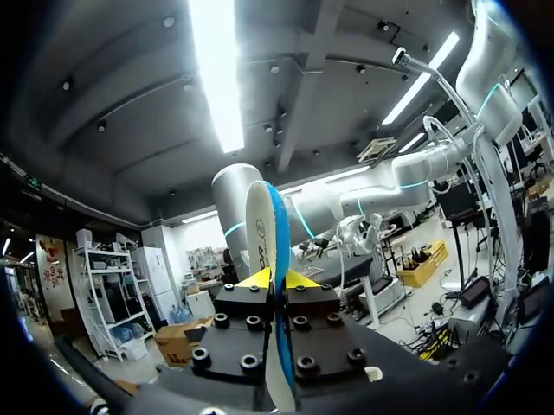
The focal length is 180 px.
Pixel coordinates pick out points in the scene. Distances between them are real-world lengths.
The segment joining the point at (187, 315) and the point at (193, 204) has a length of 111 inches.
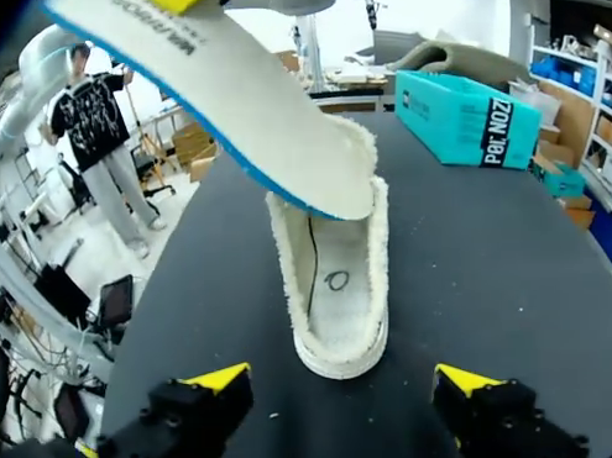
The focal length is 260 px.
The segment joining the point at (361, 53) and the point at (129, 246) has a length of 124 inches.
